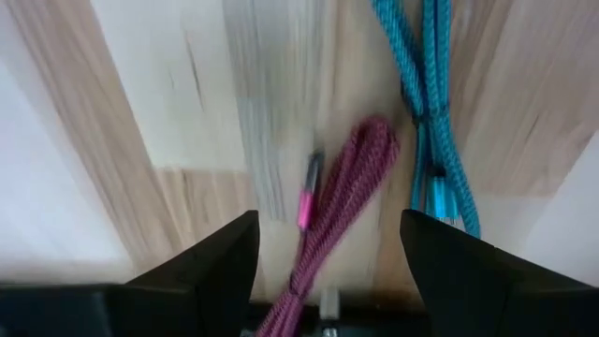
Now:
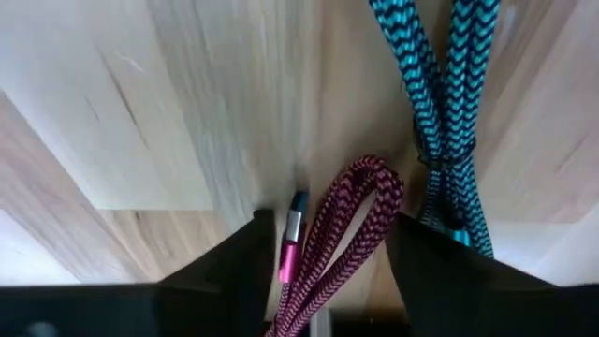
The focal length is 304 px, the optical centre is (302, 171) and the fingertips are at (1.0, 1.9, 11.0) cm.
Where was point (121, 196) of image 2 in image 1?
[176, 157]
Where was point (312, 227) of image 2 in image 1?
[326, 184]
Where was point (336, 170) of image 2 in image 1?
[345, 136]
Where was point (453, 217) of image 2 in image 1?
[433, 167]
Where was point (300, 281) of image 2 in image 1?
[313, 229]
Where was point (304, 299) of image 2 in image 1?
[315, 246]
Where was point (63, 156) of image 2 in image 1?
[138, 113]
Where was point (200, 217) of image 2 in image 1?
[235, 180]
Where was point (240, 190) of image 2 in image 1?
[268, 153]
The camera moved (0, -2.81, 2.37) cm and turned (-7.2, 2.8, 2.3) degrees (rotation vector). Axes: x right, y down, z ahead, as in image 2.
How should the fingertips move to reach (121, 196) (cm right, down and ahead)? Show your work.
In image 1: (176, 157)
Lens distortion: small
Without the rotation = (176, 157) rotated by (7.2, -2.8, -2.3) degrees = (155, 123)
Parallax in y = 123 − 196 = -73 px
Pixels from centre = 123 − 171 = -48 px
Depth = (focal length × move down − pixels from centre × move ahead) ÷ parallax = (304 × (-2.81) − (-48) × 2.37) ÷ (-73) = (-854.24 − (-113.76)) ÷ (-73) = -740.48 ÷ (-73) = 10.1 cm
Right of the camera = (x − centre x) × depth ÷ focal length = (121 − 302) × 10.1 ÷ 304 = -6.0 cm
Down from the camera = (y − centre y) × depth ÷ focal length = (196 − 171) × 10.1 ÷ 304 = 0.8 cm
Offset = (right, down, depth) − fingertips = (-6.0, 0.8, 10.1) − (1.0, 1.9, 11.0) = (-7.0, -1.1, -0.9) cm
Between the fingers? no
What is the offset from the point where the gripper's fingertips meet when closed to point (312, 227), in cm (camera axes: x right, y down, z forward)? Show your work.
In image 1: (326, 184)
Lens distortion: small
Without the rotation = (326, 184) rotated by (7.2, -2.8, -2.3) degrees = (311, 145)
Parallax in y = 145 − 227 = -82 px
Pixels from centre = 145 − 171 = -26 px
Depth = (focal length × move down − pixels from centre × move ahead) ÷ parallax = (304 × (-2.81) − (-26) × 2.37) ÷ (-82) = (-854.24 − (-61.62)) ÷ (-82) = -792.62 ÷ (-82) = 9.7 cm
Right of the camera = (x − centre x) × depth ÷ focal length = (312 − 302) × 9.7 ÷ 304 = 0.3 cm
Down from the camera = (y − centre y) × depth ÷ focal length = (227 − 171) × 9.7 ÷ 304 = 1.8 cm
Offset = (right, down, depth) − fingertips = (0.3, 1.8, 9.7) − (1.0, 1.9, 11.0) = (-0.7, -0.1, -1.3) cm
Between the fingers? yes
